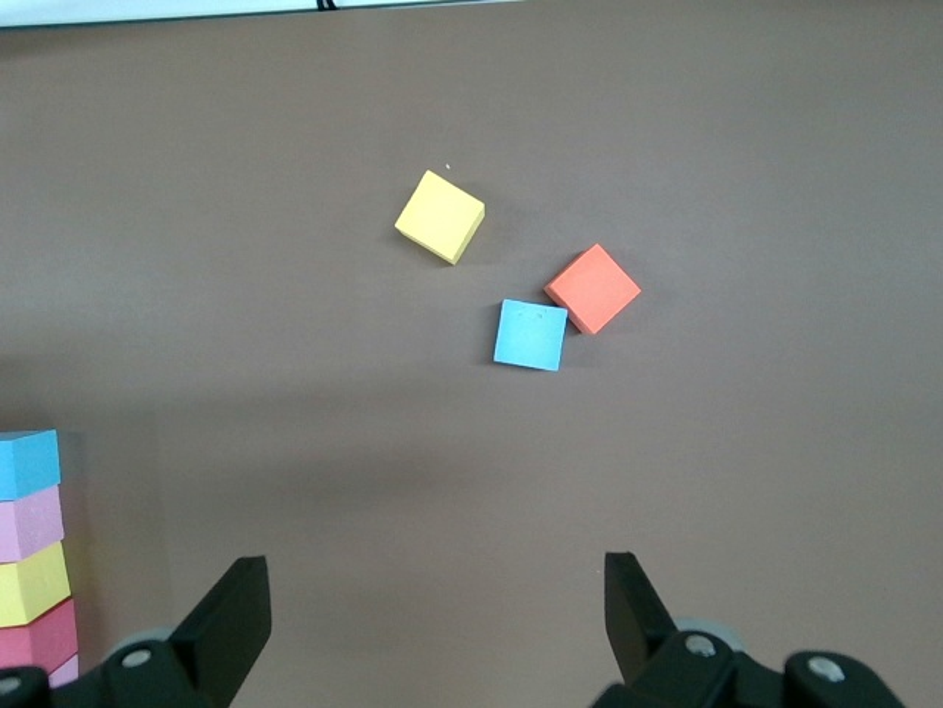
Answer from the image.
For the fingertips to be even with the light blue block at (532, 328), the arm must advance 37.4 centimetres.
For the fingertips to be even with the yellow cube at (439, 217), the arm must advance 37.9 centimetres.
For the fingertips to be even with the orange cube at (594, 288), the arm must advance 37.3 centimetres.
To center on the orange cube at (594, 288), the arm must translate right.
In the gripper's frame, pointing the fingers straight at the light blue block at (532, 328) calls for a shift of 6.8 centimetres right and 4.3 centimetres up.
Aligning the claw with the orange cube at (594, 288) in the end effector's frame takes 12.4 centimetres right and 8.0 centimetres up.
